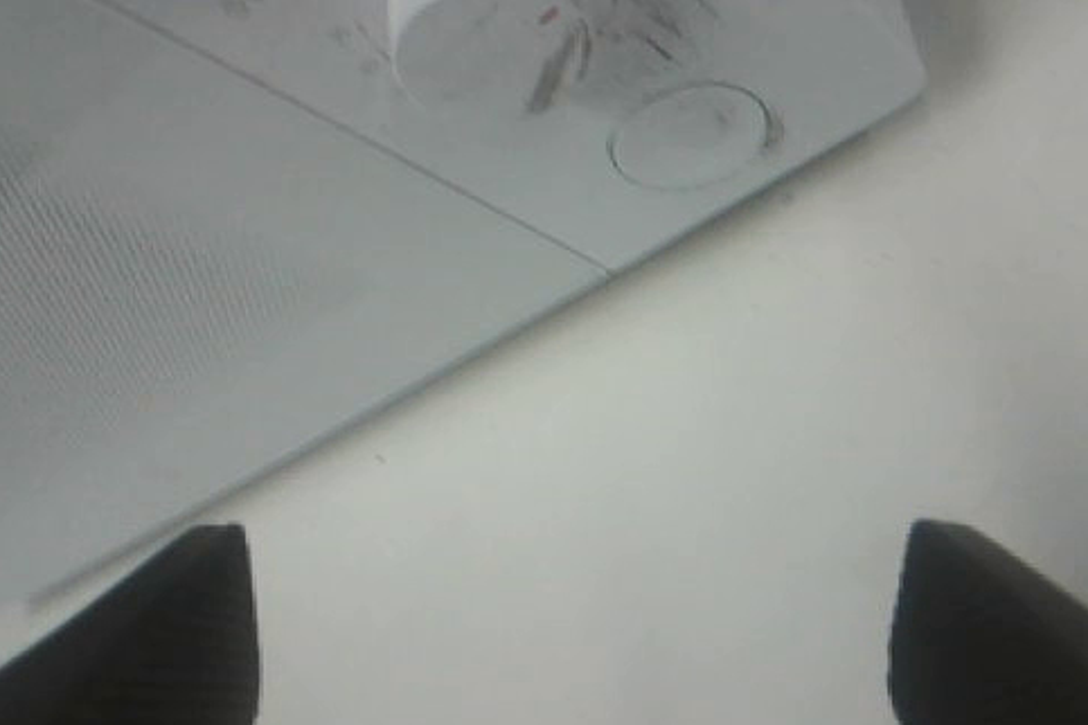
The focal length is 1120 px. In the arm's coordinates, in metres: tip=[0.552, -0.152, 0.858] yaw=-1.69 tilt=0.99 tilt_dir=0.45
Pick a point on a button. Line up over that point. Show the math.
Button: pixel (694, 133)
Going straight down, the gripper lands at: (986, 694)
Gap right in the picture ~ -0.032 m
Gap up in the picture ~ 0.118 m
Picture right, in the arm's axes = (cos(yaw), sin(yaw)) = (cos(-1.69), sin(-1.69)) = (-0.119, -0.993)
Picture up, in the arm's axes = (-sin(yaw), cos(yaw)) = (0.993, -0.119)
Move = gap right * picture right + gap up * picture up = -0.032 * (-0.119, -0.993) + 0.118 * (0.993, -0.119) = (0.121, 0.018) m
Goal = tip + move = (0.552, -0.152) + (0.121, 0.018) = (0.673, -0.134) m
Distance to move = sqrt(0.121**2 + 0.018**2) = 0.122 m
Lined up already (within 0.02 m)? 0.122 >= 0.02, so no
